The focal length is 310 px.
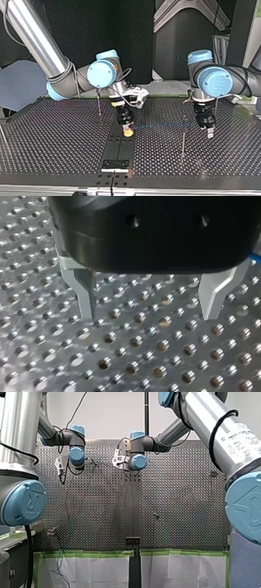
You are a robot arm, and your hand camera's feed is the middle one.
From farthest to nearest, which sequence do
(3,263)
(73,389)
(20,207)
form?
(20,207) > (3,263) > (73,389)

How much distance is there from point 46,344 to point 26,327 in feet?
0.072

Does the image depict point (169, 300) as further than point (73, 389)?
Yes

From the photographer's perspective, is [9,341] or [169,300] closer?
[9,341]

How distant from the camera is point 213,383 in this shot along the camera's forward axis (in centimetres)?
21.8

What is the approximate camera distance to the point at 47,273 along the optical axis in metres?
0.258

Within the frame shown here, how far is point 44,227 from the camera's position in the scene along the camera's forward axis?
28.5cm

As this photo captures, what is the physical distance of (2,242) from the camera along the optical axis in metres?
0.272

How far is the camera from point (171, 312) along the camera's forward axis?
0.245 meters

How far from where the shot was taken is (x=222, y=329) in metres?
0.239

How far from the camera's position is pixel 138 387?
0.214m

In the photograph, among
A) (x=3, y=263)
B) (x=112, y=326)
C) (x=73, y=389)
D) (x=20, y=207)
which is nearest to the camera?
(x=73, y=389)

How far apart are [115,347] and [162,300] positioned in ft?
0.182

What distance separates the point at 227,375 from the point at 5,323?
169mm

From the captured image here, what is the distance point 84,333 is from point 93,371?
0.030 m

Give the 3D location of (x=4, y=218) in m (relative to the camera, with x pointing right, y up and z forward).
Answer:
(-0.116, 0.069, 0.285)

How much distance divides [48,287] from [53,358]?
62mm

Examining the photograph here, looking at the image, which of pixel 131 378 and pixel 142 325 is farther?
pixel 142 325

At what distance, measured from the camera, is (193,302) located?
250 mm

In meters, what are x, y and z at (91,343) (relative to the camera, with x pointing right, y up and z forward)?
(-0.029, -0.037, 0.229)

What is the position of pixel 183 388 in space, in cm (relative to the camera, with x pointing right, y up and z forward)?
(3.7, -6.6, 21.5)

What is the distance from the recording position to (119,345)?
22.9 cm

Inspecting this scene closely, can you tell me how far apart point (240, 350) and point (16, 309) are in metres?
0.173
